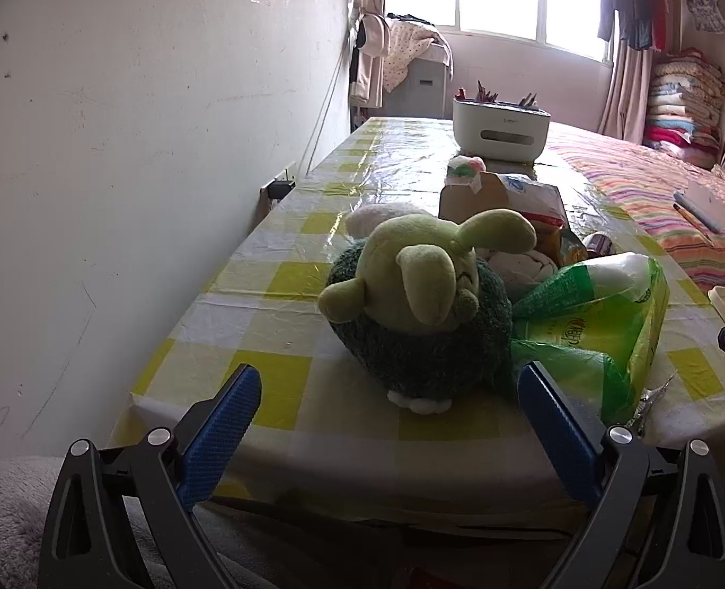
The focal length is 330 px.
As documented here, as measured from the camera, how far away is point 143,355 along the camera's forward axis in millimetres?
424

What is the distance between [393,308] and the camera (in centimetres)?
14.3

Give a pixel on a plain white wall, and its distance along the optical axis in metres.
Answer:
(138, 107), 0.334 metres

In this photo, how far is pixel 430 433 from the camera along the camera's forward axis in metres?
0.16

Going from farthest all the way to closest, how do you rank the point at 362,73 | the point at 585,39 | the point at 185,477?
the point at 585,39, the point at 362,73, the point at 185,477

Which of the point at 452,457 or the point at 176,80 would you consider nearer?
the point at 452,457

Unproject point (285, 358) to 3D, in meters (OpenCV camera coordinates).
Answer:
(-0.051, 0.042, 0.210)

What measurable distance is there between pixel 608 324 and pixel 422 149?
605 millimetres

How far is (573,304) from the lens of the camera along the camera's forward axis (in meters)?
0.17

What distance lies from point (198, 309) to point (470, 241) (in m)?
0.22

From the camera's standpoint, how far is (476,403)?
0.17 m

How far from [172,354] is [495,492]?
0.749 ft

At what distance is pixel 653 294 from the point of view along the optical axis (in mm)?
141

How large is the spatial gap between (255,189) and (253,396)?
74.3cm

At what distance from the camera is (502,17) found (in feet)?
5.97

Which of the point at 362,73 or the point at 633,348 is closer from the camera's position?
the point at 633,348

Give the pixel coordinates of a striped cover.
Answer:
(704, 229)

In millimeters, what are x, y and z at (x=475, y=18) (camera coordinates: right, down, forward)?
(890, -2309, 1873)

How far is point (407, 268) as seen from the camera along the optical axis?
0.381 ft
